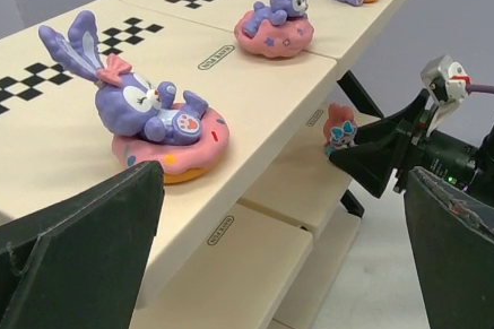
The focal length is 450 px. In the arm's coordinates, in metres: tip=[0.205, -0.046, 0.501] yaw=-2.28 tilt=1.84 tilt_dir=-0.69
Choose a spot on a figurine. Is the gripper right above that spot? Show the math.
Figurine: at (273, 31)
Going straight down, the gripper lands at: (277, 275)
Error right in the picture ≈ -0.013 m
Error up in the picture ≈ 0.181 m
Picture right, in the arm's axes = (cos(yaw), sin(yaw)) = (cos(-2.28), sin(-2.28)) = (-0.651, -0.759)
Picture up, in the arm's axes = (-sin(yaw), cos(yaw)) = (0.759, -0.651)
Move = error right · picture right + error up · picture up = -0.013 · (-0.651, -0.759) + 0.181 · (0.759, -0.651) = (0.146, -0.108) m
New position = tip + move = (0.205, -0.046) + (0.146, -0.108) = (0.351, -0.154) m
Distance to move = √(0.146² + (-0.108)²) = 0.182 m
Lined up (within 0.02 m)? 0.182 ≥ 0.02, so no
